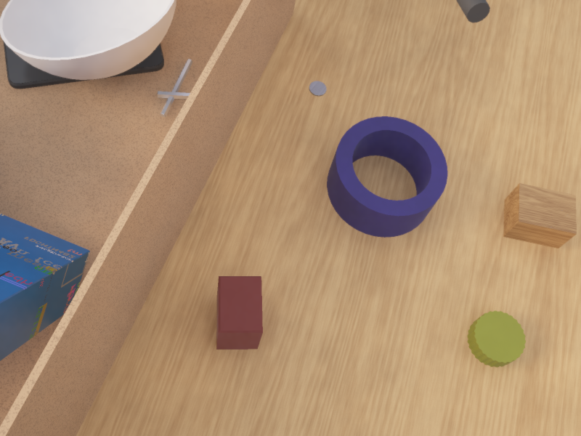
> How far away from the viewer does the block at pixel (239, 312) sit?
53.9cm
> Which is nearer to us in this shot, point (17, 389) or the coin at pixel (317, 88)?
Point (17, 389)
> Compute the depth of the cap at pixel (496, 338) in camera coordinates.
59.8cm
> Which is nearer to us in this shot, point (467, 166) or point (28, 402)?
Point (28, 402)
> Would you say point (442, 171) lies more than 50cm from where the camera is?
Yes
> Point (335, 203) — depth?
64.5cm
